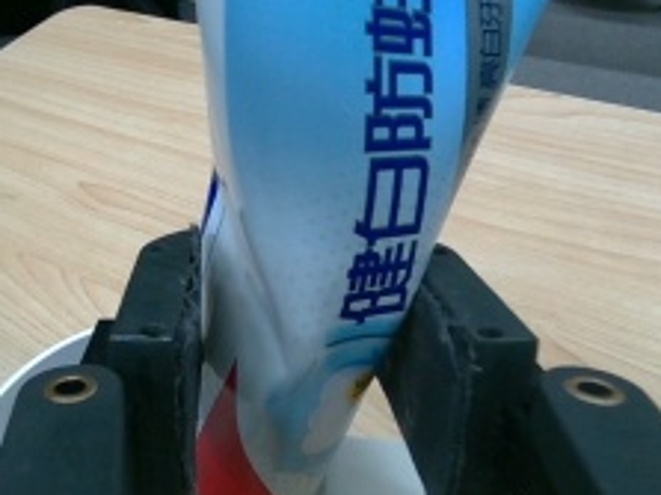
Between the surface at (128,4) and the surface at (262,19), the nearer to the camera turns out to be the surface at (262,19).
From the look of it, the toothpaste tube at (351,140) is 71 mm from the camera.
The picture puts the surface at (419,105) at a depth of 72 mm.
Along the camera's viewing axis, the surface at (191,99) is 390 mm out.
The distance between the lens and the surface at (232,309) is 84 mm.
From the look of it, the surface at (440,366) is 81 mm from the camera.
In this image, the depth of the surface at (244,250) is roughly 78 mm.
